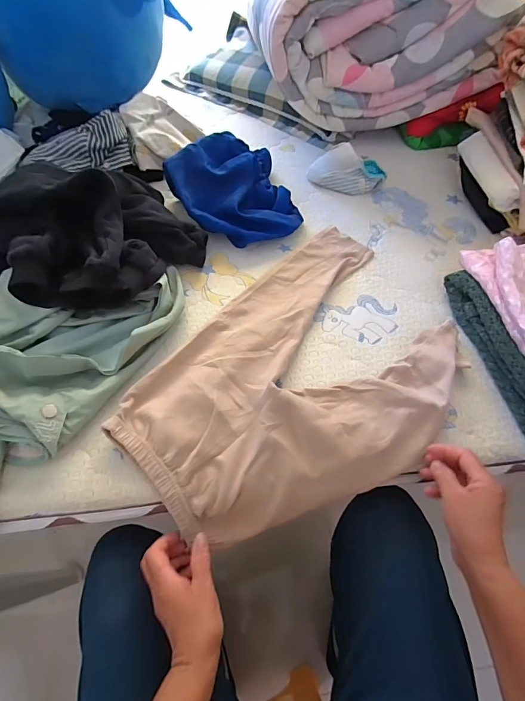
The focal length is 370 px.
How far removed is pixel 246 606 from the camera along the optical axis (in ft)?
4.13

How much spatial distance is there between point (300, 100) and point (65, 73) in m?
0.48

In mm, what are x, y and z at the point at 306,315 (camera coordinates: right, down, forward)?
(69, -54, 583)

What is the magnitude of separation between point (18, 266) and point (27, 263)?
14mm

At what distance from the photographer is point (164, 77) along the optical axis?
1075mm

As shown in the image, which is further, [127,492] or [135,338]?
[135,338]

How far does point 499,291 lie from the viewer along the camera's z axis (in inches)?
21.29

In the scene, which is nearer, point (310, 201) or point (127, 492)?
point (127, 492)

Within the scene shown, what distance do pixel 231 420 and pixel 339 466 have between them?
14.8 cm

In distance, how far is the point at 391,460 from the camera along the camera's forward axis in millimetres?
470

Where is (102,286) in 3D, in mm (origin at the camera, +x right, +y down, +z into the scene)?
(-221, -88, 515)

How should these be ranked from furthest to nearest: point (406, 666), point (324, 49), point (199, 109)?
point (199, 109) → point (324, 49) → point (406, 666)

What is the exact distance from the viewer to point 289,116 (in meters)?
0.94

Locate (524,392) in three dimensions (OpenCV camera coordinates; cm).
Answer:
(34.4, 5.5, 49.1)

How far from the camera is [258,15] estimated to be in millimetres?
818

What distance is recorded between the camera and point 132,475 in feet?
1.51

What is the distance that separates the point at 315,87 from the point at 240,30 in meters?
0.49

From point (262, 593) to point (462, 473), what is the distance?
1.10 meters

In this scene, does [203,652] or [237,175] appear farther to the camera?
[237,175]

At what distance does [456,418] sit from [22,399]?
566 millimetres

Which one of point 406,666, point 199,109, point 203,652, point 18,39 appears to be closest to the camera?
point 203,652

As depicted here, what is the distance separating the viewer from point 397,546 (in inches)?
18.75

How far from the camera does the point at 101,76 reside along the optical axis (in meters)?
0.74
